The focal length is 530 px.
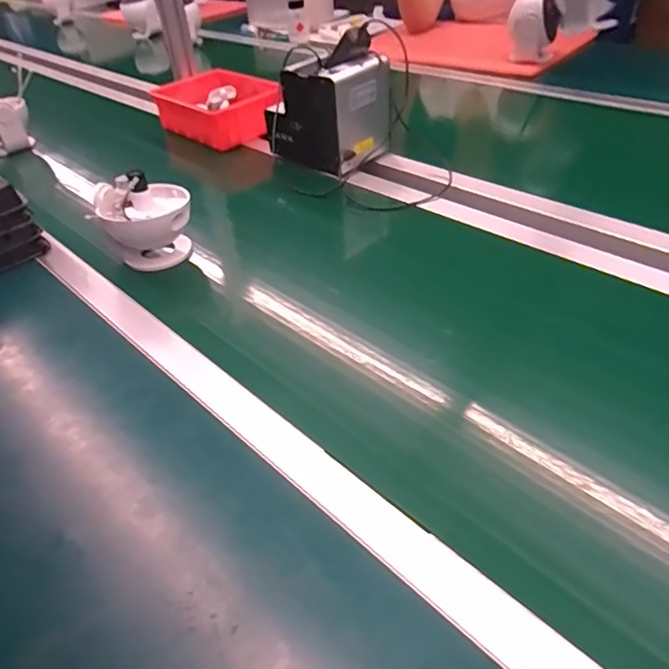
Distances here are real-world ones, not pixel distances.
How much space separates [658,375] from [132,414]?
0.959m

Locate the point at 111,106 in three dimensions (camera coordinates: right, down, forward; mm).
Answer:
(-572, -576, 1387)

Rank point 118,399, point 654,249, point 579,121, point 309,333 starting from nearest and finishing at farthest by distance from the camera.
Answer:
point 118,399, point 309,333, point 654,249, point 579,121

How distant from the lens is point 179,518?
0.413 meters

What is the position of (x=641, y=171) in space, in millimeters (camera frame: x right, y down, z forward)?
(740, -388, 1350)

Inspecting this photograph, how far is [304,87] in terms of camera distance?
87.1 cm

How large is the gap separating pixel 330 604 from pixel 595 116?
1370mm

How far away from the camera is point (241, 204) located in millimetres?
1250

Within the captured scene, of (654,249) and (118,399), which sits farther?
(654,249)

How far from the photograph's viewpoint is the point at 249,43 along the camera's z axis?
1863 millimetres

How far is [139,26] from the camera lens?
2.003 meters

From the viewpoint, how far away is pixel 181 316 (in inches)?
30.35

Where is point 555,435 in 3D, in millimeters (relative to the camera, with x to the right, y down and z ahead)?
(476, 222, 1147)

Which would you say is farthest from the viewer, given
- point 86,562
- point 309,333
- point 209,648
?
point 309,333

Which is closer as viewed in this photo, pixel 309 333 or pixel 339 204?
pixel 309 333

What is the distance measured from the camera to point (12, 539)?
40.2 centimetres

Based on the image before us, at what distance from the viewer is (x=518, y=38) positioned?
4.217ft

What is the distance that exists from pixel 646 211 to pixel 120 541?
1440mm

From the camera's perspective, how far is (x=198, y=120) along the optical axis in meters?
1.035

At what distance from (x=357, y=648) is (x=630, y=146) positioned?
138.4 cm

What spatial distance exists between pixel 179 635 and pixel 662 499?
40.09 inches

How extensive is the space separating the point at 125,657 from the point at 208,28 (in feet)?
6.513
